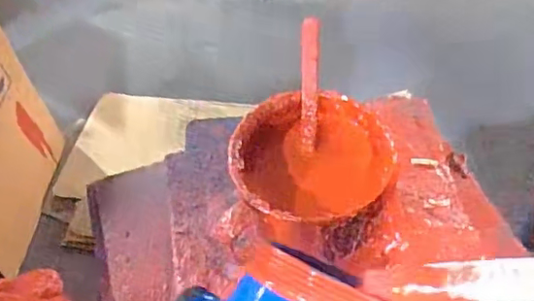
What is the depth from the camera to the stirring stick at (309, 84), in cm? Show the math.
Edge pixels: (310, 16), (309, 152)
True size across the line of sight ≈ 12.2 cm
Size in the image = sqrt((310 - 309)^2 + (152 - 16)^2) = 136 px
Focal length ≈ 560 px
Distance from the camera = focal length * true size / size in the image = 560 * 12.2 / 136 = 50.2 cm
